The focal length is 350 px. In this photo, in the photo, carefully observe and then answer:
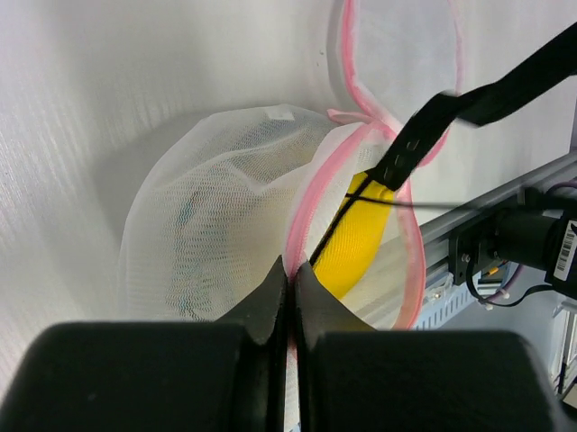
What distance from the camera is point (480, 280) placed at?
0.455m

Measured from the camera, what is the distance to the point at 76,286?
0.188 metres

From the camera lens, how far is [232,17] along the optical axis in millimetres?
205

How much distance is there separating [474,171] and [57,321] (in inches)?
16.15

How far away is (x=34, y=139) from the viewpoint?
0.164m

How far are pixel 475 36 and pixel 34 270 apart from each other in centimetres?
41.1

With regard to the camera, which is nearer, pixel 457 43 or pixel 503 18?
pixel 457 43

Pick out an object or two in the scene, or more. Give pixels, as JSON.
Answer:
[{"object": "black strap", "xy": [477, 94]}]

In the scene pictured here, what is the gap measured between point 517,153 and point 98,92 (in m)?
0.479

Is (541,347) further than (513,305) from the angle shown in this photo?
Yes

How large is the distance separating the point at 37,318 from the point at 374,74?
276mm

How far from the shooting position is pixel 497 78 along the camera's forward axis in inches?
15.18

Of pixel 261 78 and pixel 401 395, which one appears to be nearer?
pixel 401 395

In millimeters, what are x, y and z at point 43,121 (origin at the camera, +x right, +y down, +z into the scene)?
(-118, -46, 165)

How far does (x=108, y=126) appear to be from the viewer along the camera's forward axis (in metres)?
0.180

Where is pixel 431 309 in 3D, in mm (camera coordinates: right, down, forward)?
(158, 105, 402)

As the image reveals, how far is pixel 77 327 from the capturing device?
0.116 ft

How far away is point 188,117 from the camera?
20.3 cm
